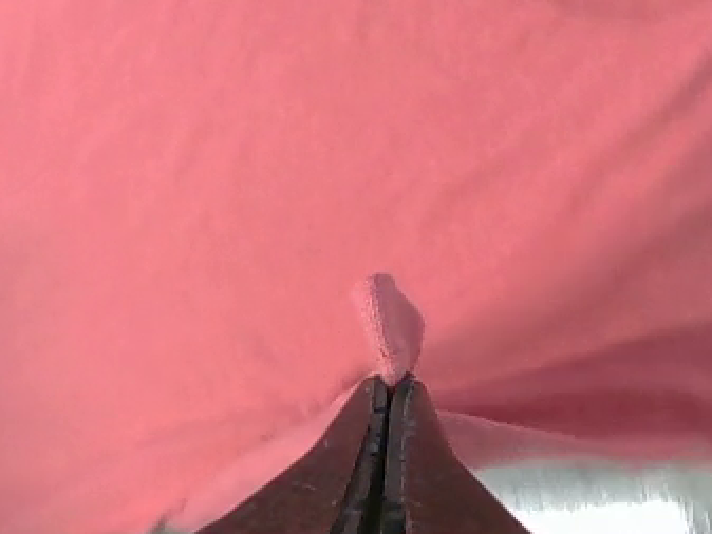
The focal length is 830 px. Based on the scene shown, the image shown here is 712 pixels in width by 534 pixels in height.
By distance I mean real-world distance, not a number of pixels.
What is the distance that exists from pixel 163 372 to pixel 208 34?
15.1 centimetres

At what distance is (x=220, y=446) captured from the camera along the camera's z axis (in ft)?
1.21

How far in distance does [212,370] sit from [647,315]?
7.53 inches

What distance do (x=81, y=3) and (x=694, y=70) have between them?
0.949ft

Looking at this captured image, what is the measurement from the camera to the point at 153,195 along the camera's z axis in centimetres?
38.6

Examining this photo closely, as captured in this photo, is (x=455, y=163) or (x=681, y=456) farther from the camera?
(x=455, y=163)

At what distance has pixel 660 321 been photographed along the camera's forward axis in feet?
0.86

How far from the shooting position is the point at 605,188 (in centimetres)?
27.2

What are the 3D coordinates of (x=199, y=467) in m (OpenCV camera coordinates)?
(-0.070, 0.090, 0.376)

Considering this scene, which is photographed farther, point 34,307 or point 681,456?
point 34,307

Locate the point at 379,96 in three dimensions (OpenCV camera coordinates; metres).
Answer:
(0.009, -0.065, 0.319)

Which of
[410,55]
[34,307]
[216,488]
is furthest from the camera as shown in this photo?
[34,307]

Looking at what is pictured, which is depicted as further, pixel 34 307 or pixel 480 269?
pixel 34 307

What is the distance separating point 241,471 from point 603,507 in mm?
160

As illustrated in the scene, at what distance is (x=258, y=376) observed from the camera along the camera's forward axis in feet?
1.16

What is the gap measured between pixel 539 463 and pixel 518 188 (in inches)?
3.80

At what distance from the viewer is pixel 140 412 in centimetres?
39.4

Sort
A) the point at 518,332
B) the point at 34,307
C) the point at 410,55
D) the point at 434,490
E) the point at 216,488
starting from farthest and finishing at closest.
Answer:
1. the point at 34,307
2. the point at 216,488
3. the point at 410,55
4. the point at 518,332
5. the point at 434,490

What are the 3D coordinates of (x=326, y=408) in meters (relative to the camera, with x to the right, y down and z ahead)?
(-0.012, 0.057, 0.336)

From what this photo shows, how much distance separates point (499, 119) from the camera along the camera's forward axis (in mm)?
292

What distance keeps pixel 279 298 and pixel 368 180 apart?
0.209 feet

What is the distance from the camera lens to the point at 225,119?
14.25 inches

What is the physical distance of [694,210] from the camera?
0.840 ft
